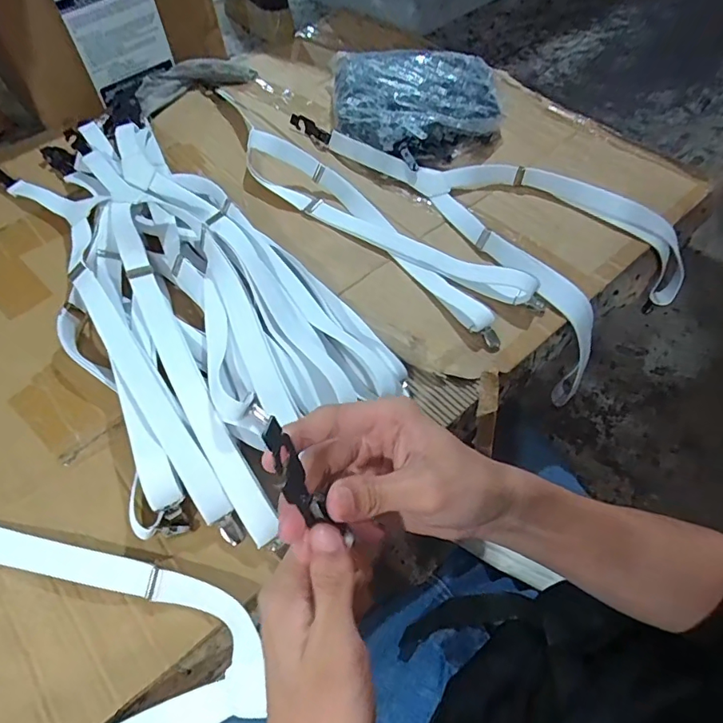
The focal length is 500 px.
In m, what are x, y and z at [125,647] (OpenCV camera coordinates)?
(-0.186, 0.225, 0.389)

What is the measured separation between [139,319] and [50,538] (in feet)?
0.727

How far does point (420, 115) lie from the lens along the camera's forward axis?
670mm

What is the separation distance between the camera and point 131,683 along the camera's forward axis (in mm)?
377

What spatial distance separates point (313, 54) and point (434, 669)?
934mm

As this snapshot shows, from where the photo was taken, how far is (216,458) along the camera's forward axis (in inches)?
17.15

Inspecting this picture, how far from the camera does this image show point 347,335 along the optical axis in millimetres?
502

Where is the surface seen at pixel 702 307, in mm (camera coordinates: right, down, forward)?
(1070, -168, 1550)

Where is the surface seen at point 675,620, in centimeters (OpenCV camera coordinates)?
(21.0, 17.3, 33.0)

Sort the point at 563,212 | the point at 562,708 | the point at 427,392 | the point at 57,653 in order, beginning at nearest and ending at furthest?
the point at 562,708 → the point at 57,653 → the point at 427,392 → the point at 563,212

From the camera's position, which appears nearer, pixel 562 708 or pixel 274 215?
pixel 562 708

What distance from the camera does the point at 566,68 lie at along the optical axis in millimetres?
879

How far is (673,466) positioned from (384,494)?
1385mm

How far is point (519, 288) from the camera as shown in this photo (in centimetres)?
55.7

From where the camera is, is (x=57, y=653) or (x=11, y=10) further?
(x=11, y=10)

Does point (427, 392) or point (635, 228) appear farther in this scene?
point (635, 228)

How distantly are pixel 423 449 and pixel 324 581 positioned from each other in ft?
0.262

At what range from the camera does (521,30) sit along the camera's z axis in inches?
38.35

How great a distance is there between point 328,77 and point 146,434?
2.085ft

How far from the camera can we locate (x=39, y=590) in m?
0.407

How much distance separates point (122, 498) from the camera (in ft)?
1.489

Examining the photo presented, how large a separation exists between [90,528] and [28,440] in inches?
4.83

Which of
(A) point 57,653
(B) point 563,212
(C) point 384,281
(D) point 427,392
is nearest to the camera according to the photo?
(A) point 57,653
